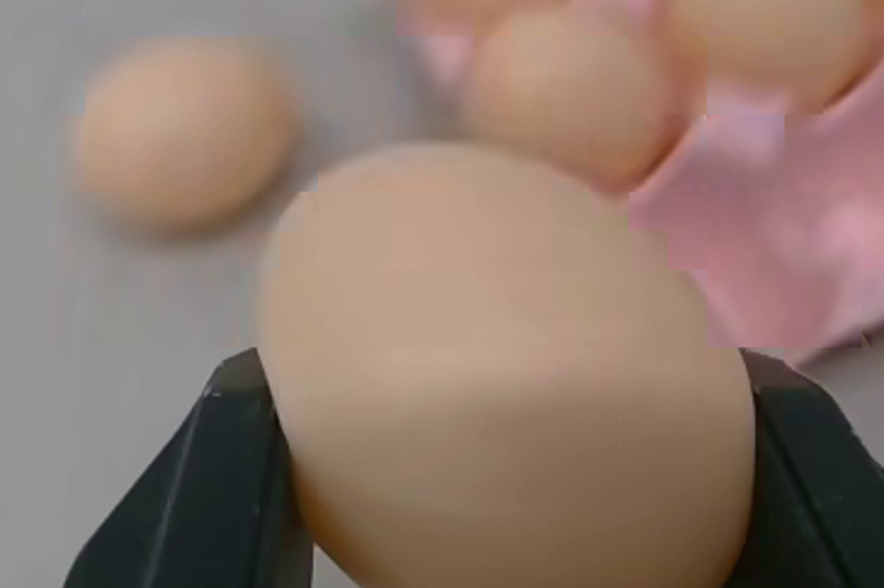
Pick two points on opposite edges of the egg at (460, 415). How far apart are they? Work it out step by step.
Physical size: about 3.6 cm
Edges: (295, 458), (725, 347)
Apparent size = sqrt((725 - 295)^2 + (458 - 347)^2) = 444 px
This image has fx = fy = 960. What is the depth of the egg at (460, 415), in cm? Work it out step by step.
Depth = focal length * physical size / apparent size = 960 * 3.6 / 444 = 7.8 cm
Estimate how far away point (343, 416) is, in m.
0.074
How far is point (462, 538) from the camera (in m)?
0.072
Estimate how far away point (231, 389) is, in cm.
8.2
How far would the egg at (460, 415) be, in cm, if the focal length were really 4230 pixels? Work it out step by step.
Depth = focal length * physical size / apparent size = 4230 * 3.6 / 444 = 34.3 cm
